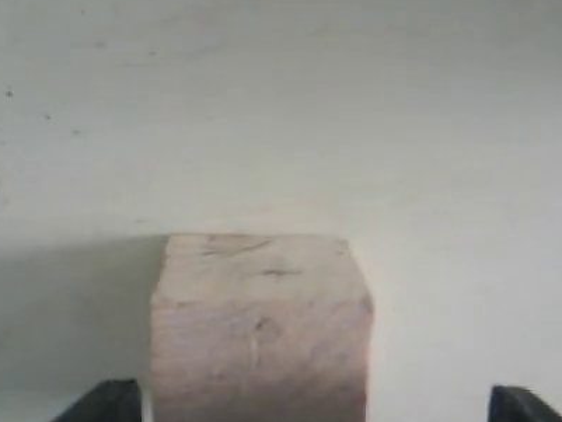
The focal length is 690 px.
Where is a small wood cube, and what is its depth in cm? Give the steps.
Position in the image: (262, 363)
Endpoints: (150, 365), (367, 365)
Span in pixels = 367 - 150 = 217 px
Physical span ≈ 3.7 cm
Depth = focal length × physical span / span in pixels = 690 × 3.7 / 217 = 11.8 cm
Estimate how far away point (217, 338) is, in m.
0.117
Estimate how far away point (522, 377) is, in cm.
17.6
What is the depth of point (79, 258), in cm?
15.1
